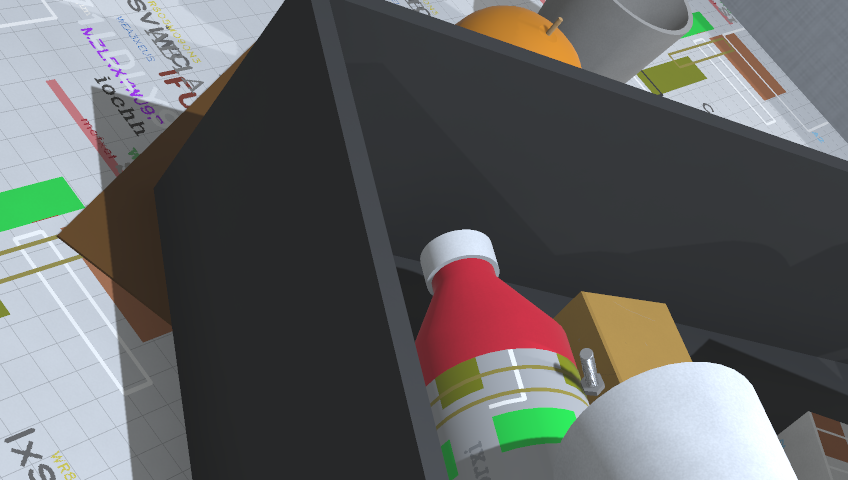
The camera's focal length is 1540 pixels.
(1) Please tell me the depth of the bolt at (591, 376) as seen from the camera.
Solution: 21.9 inches
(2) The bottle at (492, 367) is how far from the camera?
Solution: 21.8 inches
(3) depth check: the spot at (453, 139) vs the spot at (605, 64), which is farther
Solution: the spot at (605, 64)
